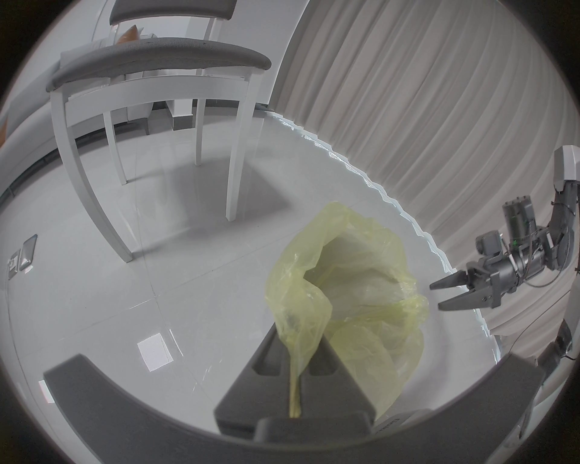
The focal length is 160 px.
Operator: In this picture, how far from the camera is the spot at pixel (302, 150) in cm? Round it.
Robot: 113 centimeters.
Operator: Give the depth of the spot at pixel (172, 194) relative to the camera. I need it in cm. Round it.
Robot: 47 centimeters.
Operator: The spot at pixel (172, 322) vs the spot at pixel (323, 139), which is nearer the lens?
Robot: The spot at pixel (172, 322).
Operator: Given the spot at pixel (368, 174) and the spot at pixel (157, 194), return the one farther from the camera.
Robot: The spot at pixel (368, 174).
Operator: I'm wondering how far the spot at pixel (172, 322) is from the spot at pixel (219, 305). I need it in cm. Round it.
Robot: 12 centimeters.
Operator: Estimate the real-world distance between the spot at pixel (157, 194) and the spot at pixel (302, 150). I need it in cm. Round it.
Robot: 102 centimeters.
